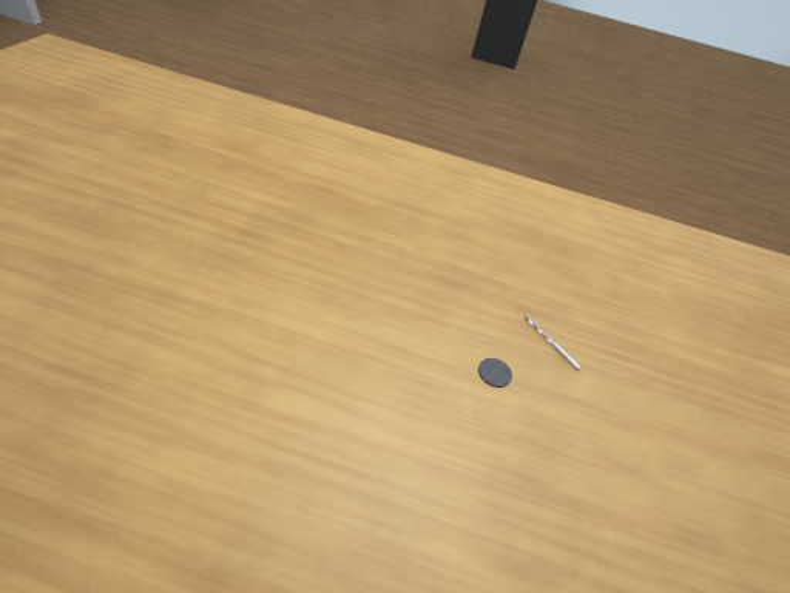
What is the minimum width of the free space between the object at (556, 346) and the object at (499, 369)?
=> 1.7 in
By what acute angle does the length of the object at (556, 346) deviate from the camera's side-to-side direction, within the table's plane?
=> 56°
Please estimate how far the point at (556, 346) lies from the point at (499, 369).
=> 2.1 in
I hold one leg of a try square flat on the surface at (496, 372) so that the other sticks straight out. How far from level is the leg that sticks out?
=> 90°
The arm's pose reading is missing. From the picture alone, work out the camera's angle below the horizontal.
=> 45°
